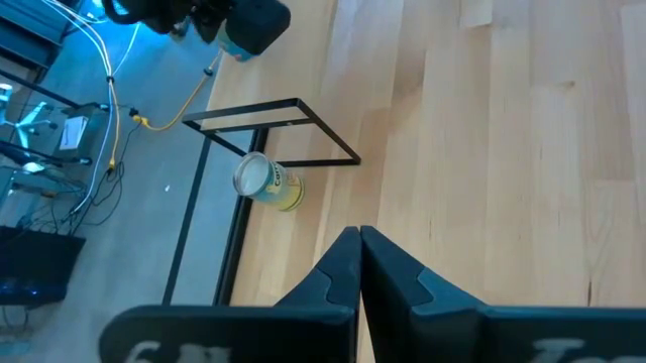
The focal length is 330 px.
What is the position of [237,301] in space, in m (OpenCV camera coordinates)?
(-0.145, 0.193, 0.537)

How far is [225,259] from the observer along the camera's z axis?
0.558 m

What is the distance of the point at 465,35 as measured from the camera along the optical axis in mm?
492

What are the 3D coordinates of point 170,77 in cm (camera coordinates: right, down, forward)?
(-121.7, -84.3, 253.9)

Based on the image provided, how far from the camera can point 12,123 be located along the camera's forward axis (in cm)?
319.1

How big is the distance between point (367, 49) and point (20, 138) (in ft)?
12.827

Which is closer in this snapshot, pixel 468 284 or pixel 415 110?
pixel 468 284

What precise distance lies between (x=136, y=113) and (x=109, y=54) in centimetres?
126.7

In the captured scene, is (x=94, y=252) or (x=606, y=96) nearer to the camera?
(x=606, y=96)

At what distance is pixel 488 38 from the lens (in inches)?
18.64

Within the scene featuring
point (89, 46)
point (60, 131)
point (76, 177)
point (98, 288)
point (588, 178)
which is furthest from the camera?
point (89, 46)

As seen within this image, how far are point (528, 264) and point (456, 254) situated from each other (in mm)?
76

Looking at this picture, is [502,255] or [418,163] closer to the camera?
[502,255]

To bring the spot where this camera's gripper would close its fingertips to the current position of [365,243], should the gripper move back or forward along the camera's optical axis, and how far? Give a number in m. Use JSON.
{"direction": "back", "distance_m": 0.019}

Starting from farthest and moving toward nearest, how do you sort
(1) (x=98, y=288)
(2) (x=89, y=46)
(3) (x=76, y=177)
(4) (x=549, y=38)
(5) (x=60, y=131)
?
(2) (x=89, y=46) → (5) (x=60, y=131) → (3) (x=76, y=177) → (1) (x=98, y=288) → (4) (x=549, y=38)

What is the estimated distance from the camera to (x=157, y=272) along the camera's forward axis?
6.117 ft

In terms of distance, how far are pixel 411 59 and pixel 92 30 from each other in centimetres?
443.6

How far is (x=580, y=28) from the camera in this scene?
41.6cm

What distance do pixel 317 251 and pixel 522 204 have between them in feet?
0.924

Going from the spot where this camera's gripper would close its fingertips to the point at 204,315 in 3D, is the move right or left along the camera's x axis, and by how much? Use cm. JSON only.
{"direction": "left", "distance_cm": 2.3}

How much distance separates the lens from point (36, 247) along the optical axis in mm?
2157

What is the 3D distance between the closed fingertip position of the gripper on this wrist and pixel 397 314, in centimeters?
4.6

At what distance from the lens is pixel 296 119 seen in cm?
40.4

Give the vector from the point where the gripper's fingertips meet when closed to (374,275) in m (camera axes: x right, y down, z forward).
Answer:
(0.002, 0.003, -0.029)

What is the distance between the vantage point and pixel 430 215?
433mm

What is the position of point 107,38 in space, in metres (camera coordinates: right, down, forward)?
(-2.299, -1.540, 3.406)

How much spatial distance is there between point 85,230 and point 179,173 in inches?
39.45
